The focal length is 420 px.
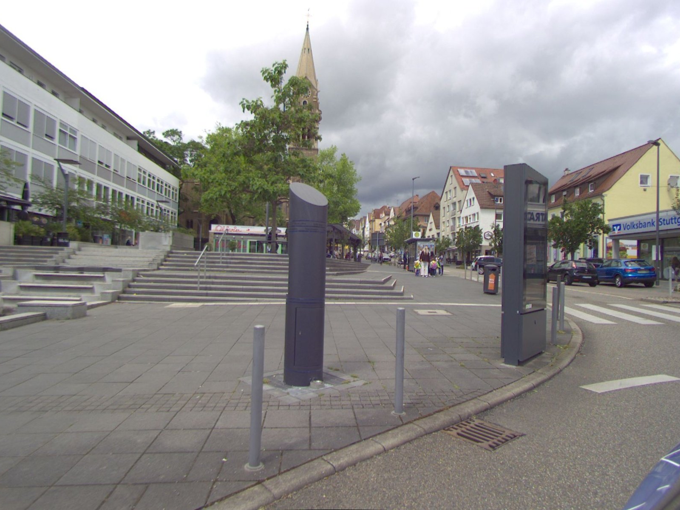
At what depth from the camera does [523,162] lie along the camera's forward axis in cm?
560

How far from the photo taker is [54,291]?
40.4 feet

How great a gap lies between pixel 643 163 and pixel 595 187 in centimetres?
461

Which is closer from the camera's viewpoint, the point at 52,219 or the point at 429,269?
the point at 429,269

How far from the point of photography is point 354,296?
1294cm

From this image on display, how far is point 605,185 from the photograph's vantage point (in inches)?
1695

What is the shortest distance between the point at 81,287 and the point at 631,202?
46714 mm

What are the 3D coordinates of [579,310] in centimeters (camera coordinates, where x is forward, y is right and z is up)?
(1189, 671, -148)

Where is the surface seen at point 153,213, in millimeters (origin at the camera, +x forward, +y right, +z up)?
(52704, -23426, 5042)

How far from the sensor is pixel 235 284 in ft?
43.8

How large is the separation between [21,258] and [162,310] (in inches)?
361

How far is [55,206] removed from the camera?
2740cm

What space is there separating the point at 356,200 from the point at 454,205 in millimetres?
19574

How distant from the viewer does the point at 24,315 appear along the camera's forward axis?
839 centimetres

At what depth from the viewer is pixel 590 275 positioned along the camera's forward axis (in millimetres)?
24201

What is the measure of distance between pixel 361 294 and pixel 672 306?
904 centimetres

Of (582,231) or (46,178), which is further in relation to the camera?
(46,178)

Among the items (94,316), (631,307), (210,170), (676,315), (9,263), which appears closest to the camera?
(94,316)

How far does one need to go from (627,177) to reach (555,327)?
137ft

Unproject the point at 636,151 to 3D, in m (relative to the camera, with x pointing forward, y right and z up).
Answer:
(44.26, 30.91, 10.41)

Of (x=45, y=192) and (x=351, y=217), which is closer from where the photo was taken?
(x=45, y=192)

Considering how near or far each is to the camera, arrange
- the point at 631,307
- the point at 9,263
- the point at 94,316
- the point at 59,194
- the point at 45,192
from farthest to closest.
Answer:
the point at 59,194
the point at 45,192
the point at 9,263
the point at 631,307
the point at 94,316

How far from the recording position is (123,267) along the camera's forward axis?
15.2 meters
